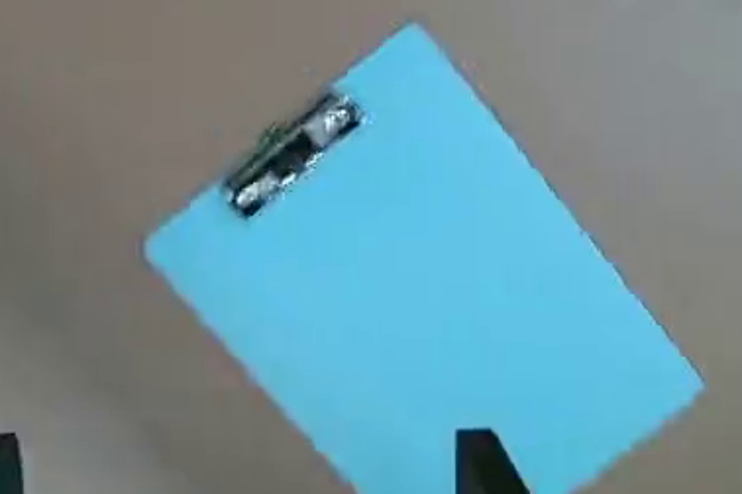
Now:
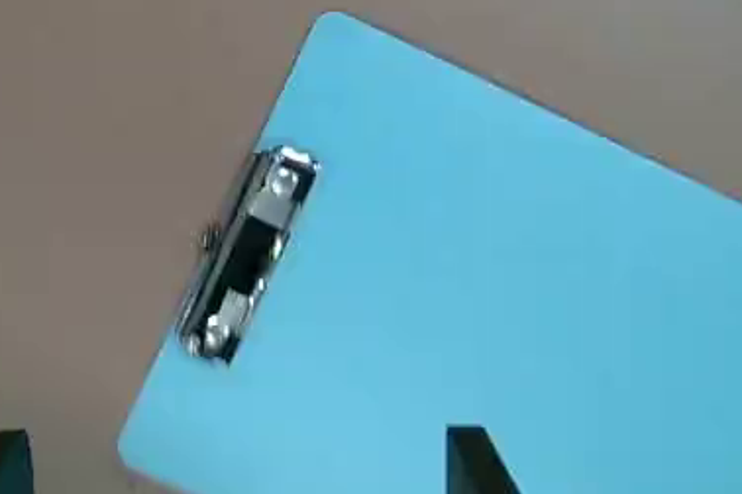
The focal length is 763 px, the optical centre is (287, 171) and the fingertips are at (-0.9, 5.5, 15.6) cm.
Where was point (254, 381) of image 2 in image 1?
[263, 241]
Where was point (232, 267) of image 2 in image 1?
[279, 157]
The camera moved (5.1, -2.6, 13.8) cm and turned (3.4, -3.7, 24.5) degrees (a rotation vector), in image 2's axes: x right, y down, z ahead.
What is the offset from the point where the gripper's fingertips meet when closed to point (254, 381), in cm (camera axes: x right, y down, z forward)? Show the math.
Match in image 1: (263, 241)
Lens distortion: small
Without the rotation = (263, 241) rotated by (-3.4, 3.7, -24.5) degrees = (352, 279)
Disparity in y = 279 - 381 = -102 px
Pixels from centre = 279 - 171 = 108 px
Depth = (focal length · move down - pixels from centre · move ahead) / disparity = (763 · (-2.6) - 108 · 13.8) / (-102) = (-1983.8 - 1490.4) / (-102) = -3474.2 / (-102) = 34.1 cm
Right of the camera = (x - centre x) · depth / focal length = (254 - 287) · 34.1 / 763 = -1.5 cm
Down from the camera = (y - centre y) · depth / focal length = (381 - 171) · 34.1 / 763 = 9.4 cm
From the fingertips = (right, down, depth) - fingertips = (-1.5, 9.4, 34.1) - (-0.9, 5.5, 15.6) = (-0.6, 3.9, 18.5) cm
Between the fingers? no
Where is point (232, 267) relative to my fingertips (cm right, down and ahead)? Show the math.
Match in image 1: (279, 157)
Lens distortion: small
Without the rotation = (279, 157) rotated by (-3.4, 3.7, -24.5) degrees = (331, 195)
Disparity in x = 331 - 232 = 99 px
Pixels from centre = 331 - 287 = 44 px
Depth = (focal length · move right - pixels from centre · move ahead) / disparity = (763 · 5.1 - 44 · 13.8) / 99 = (3891.3 - 607.2) / 99 = 3284.1 / 99 = 33.2 cm
Right of the camera = (x - centre x) · depth / focal length = (232 - 287) · 33.2 / 763 = -2.4 cm
Down from the camera = (y - centre y) · depth / focal length = (267 - 171) · 33.2 / 763 = 4.2 cm
From the fingertips = (right, down, depth) - fingertips = (-2.4, 4.2, 33.2) - (-0.9, 5.5, 15.6) = (-1.5, -1.3, 17.6) cm
Between the fingers? no
